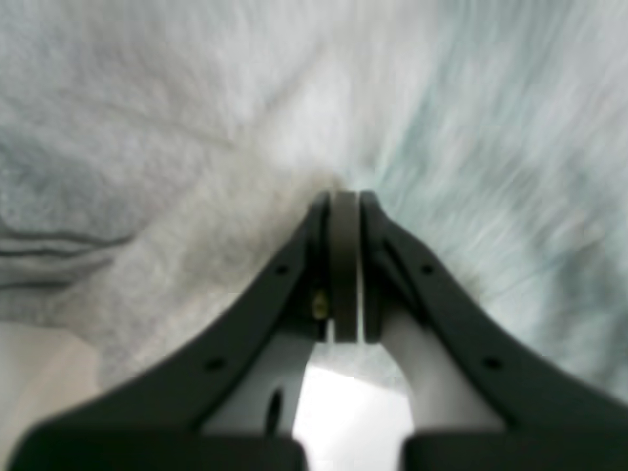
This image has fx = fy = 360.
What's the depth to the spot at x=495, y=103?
14.8 cm

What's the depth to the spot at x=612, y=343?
14.5 cm

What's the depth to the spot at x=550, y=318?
15.0 cm

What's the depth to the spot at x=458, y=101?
14.8 cm

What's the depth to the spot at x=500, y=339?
6.0 cm

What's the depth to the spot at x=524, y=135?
14.7 cm

